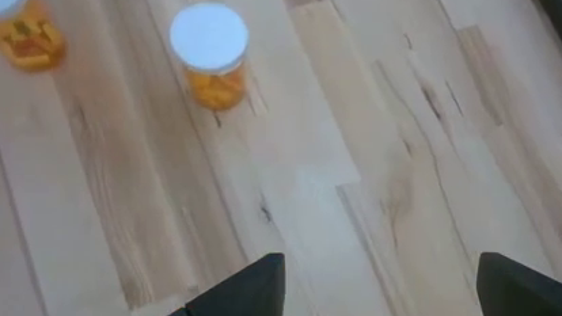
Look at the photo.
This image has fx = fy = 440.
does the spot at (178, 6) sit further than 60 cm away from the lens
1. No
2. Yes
1
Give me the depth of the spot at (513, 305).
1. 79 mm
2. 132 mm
1
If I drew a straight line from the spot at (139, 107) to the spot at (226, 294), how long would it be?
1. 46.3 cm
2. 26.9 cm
2
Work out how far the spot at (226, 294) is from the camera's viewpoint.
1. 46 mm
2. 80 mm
2
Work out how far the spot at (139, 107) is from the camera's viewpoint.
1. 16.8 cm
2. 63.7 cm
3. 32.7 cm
3
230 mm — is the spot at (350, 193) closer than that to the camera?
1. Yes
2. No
2
